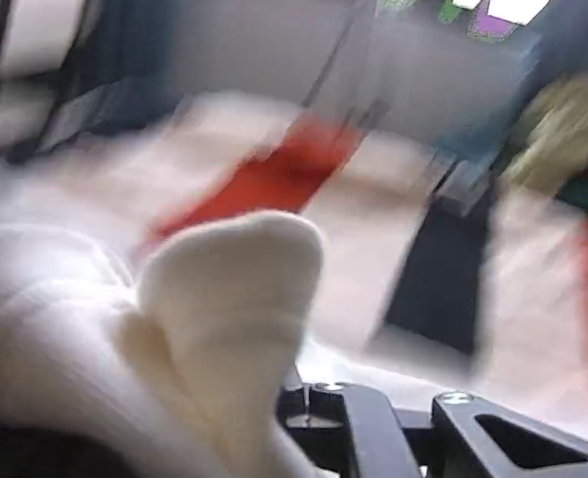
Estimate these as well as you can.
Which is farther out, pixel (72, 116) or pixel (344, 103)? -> Pixel (344, 103).
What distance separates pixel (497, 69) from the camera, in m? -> Roughly 1.63 m.
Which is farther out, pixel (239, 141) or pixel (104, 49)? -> Pixel (104, 49).
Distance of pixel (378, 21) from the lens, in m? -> Roughly 1.68 m.
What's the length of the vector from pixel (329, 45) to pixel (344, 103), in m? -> Roughly 0.19 m.
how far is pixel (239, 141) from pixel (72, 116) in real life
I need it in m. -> Roughly 0.19 m.
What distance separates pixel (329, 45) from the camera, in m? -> Roughly 1.77 m.
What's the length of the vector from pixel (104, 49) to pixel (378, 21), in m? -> Roughly 0.94 m.
